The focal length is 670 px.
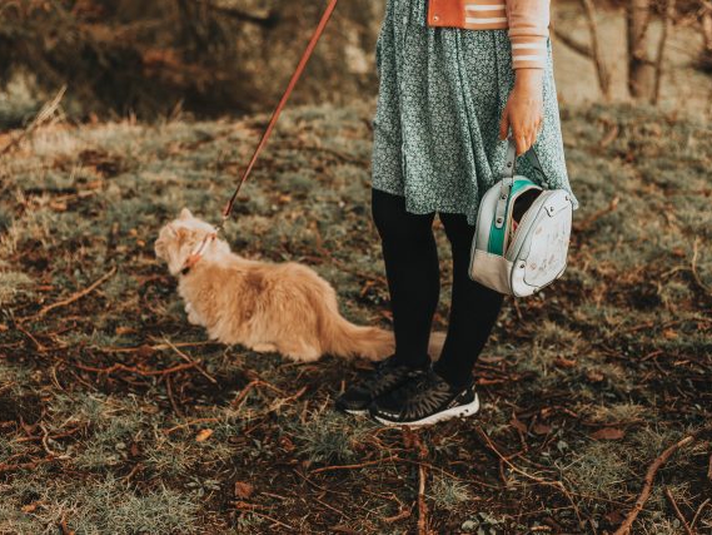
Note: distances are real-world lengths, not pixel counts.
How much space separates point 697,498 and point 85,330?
8.32ft

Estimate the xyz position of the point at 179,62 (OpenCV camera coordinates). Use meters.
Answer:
(-1.95, -2.27, 7.46)

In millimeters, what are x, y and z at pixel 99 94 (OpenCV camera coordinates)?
(-2731, -1839, 7182)

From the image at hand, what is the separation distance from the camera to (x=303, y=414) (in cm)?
254

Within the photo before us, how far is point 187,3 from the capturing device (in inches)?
308

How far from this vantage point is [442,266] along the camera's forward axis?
12.5ft

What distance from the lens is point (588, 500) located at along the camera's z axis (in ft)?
7.17

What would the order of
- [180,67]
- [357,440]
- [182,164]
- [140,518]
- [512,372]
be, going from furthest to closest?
1. [180,67]
2. [182,164]
3. [512,372]
4. [357,440]
5. [140,518]

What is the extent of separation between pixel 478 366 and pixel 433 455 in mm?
643

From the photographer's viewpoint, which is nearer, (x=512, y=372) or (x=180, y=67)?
(x=512, y=372)

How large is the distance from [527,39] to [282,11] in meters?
7.10

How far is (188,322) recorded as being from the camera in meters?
3.20

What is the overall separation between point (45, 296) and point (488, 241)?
7.73 feet

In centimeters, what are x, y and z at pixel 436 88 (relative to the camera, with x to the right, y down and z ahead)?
(24, -53, 201)

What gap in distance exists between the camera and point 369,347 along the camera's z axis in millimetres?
2781

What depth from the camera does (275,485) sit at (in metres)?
2.24

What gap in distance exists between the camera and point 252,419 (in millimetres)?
2559

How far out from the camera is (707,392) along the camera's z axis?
2.72 meters

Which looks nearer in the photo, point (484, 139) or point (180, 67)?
point (484, 139)

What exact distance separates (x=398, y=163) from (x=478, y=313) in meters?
0.57

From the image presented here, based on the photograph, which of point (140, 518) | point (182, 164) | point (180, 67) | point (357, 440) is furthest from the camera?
point (180, 67)

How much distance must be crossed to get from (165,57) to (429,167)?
240 inches

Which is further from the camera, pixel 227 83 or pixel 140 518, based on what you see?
pixel 227 83
